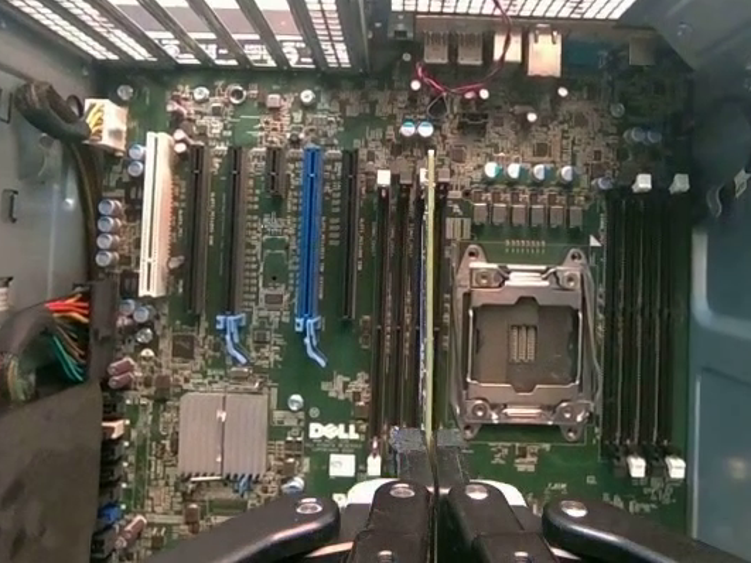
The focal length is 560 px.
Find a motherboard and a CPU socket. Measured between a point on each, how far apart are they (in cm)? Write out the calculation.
Motherboard: at (354, 259), depth ≈ 30.1 cm
CPU socket: at (521, 340), depth ≈ 30.1 cm
Difference across the image ≈ 10.0 cm
Depth difference = 30.1 − 30.1 = 0.0 cm
Straight-line distance = √(difference across the image² + depth difference²) = √(10.0² + 0.0²) = 10.0 cm
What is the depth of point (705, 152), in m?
0.295
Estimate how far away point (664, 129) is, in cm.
30.9
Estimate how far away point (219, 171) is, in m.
0.305
